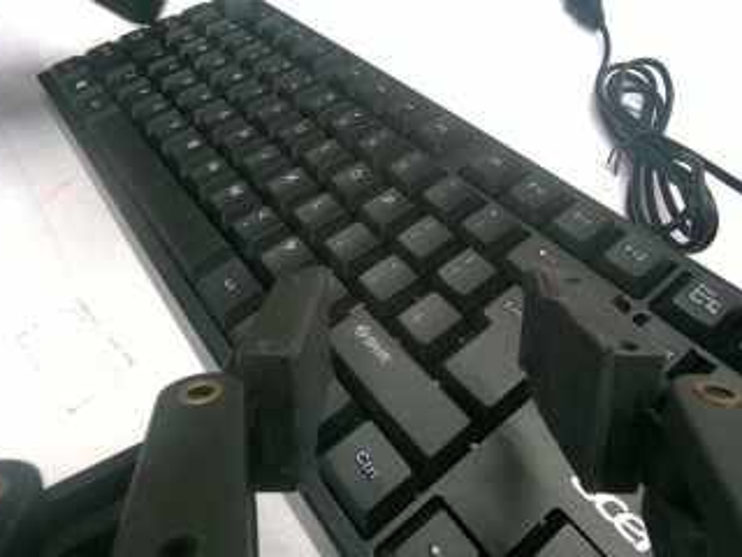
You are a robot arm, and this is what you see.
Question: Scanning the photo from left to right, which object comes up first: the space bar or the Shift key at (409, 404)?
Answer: the space bar

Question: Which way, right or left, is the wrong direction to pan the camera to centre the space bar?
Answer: right

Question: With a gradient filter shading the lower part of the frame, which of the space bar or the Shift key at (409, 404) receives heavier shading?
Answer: the Shift key

